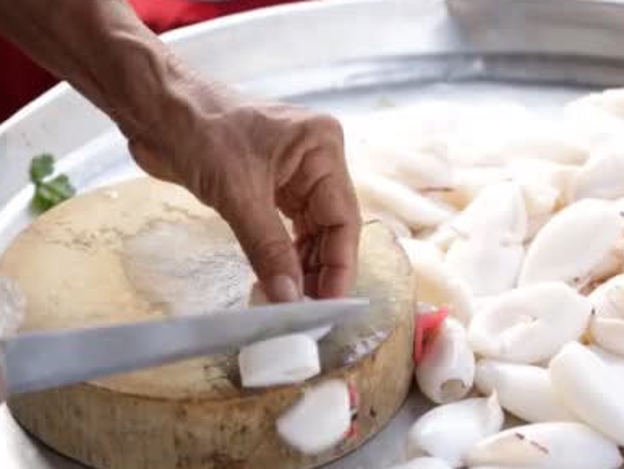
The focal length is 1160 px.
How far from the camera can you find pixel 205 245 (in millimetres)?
871

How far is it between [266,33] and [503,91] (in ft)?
0.81

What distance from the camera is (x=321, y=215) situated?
2.62 ft

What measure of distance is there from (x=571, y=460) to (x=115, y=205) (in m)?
0.40

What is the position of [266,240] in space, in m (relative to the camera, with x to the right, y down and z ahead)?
(-0.03, 0.00, 0.74)

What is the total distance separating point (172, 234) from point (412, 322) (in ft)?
0.65

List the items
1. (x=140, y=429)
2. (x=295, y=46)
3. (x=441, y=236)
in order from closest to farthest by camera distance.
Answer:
(x=140, y=429), (x=441, y=236), (x=295, y=46)

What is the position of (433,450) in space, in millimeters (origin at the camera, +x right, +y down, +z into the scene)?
(81, 144, 768)

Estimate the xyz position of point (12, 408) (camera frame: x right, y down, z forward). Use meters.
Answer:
(-0.21, 0.12, 0.81)

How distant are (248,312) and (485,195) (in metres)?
0.29

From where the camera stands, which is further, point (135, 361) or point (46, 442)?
point (46, 442)

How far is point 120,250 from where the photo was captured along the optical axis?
0.86m

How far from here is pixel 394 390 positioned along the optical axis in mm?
816

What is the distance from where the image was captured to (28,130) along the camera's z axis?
3.37ft

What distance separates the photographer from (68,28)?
2.68 feet

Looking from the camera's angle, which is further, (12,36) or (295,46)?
(295,46)

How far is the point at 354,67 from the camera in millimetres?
1174

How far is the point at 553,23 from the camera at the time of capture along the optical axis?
119 cm

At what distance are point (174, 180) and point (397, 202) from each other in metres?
0.21

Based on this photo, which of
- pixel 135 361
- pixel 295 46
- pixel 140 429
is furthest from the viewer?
pixel 295 46

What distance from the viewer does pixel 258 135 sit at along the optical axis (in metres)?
0.76

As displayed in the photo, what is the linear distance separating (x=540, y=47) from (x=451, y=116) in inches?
7.7

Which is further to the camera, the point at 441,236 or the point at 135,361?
the point at 441,236
